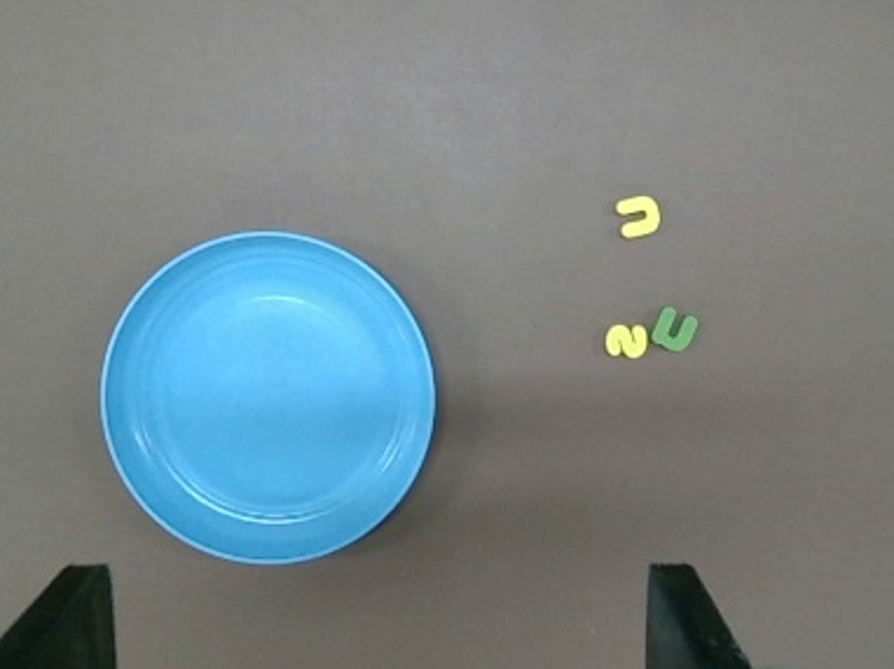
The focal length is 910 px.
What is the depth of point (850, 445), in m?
0.56
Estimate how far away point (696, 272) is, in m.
0.56
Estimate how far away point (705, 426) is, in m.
0.56
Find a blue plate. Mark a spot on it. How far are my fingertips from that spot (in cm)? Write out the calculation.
Where the fingertips would meet: at (383, 584), depth ≈ 16.4 cm
Blue plate: at (270, 370), depth ≈ 55.6 cm
Forward = object depth - fingertip depth = 55.6 - 16.4 = 39.2 cm
Right of the fingertips ≈ -9.4 cm
Down from the fingertips ≈ 1.7 cm
Total distance = √(forward² + right² + down²) = √(39.2² + (-9.4)² + 1.7²) = 40.3 cm
